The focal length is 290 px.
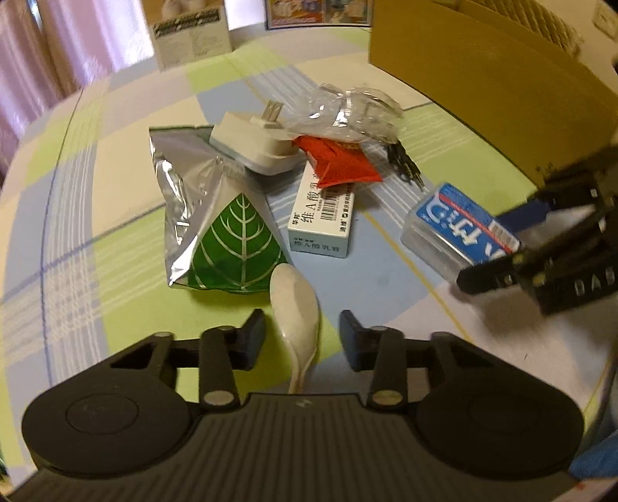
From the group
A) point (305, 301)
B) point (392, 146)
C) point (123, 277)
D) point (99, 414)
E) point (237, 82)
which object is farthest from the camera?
point (237, 82)

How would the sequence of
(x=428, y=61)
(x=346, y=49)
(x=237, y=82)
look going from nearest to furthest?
(x=428, y=61)
(x=237, y=82)
(x=346, y=49)

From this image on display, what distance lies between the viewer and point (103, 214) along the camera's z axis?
0.223 m

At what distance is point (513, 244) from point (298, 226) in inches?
5.88

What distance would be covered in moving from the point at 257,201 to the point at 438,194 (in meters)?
0.126

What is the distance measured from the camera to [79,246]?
204 mm

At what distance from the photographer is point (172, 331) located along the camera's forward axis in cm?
16.9

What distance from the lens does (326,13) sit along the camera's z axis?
1.448 feet

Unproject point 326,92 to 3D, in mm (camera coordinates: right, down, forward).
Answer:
(18, -122, 204)

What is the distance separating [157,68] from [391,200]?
46.1cm

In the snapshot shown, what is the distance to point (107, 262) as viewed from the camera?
19.7cm

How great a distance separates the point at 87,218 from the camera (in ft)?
0.724

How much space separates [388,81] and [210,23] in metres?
0.295

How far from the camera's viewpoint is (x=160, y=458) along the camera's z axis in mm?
38

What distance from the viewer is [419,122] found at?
0.283m

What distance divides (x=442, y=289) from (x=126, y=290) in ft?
0.747

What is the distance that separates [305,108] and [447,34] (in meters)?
0.202

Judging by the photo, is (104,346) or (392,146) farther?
(392,146)

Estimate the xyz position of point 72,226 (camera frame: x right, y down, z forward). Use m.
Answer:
(-0.229, -0.020, 0.216)

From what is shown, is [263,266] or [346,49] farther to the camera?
[346,49]

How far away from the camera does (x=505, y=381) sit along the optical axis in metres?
0.056

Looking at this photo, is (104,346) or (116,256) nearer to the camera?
(104,346)

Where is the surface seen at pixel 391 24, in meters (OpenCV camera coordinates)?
(0.113, -0.288, 0.281)
